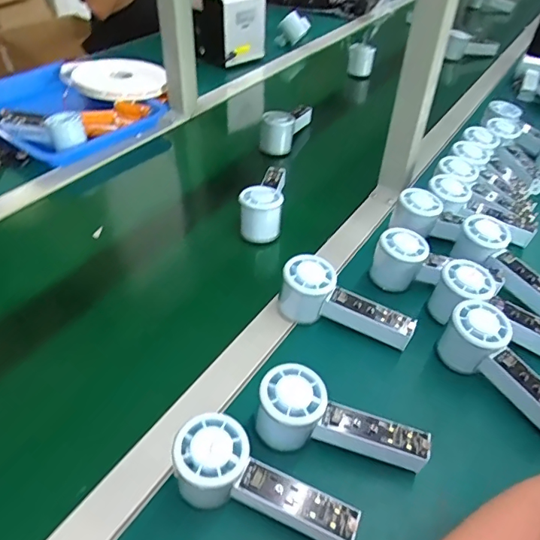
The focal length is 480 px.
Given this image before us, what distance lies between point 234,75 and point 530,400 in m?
0.94

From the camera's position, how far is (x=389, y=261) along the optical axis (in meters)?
0.57

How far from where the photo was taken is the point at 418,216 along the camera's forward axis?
627 mm

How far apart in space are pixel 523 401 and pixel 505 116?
0.61 metres

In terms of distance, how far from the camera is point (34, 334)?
3.712 feet

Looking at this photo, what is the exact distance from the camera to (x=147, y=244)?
3.704 feet

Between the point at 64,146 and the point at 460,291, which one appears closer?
the point at 460,291

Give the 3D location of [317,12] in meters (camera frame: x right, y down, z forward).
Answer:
(0.143, -0.772, 1.431)

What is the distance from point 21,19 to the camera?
2.23 metres

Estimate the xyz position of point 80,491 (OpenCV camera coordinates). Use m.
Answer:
(-0.457, 0.533, 1.149)

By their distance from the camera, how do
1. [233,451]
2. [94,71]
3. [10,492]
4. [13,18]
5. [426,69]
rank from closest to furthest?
[233,451] → [426,69] → [94,71] → [10,492] → [13,18]

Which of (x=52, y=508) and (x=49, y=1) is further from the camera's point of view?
(x=49, y=1)

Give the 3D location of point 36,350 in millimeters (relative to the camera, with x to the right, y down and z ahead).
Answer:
(-557, 191, 1140)

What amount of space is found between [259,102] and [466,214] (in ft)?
2.36

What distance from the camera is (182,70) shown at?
857 millimetres

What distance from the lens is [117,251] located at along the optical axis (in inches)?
44.51

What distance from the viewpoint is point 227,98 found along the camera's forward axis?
1.12 meters

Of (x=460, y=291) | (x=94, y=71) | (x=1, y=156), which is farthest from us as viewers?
(x=94, y=71)

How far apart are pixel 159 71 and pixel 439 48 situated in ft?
1.75

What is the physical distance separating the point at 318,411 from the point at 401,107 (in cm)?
49.9

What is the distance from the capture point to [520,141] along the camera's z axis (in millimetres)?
857

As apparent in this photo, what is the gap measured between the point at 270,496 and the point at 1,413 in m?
0.98
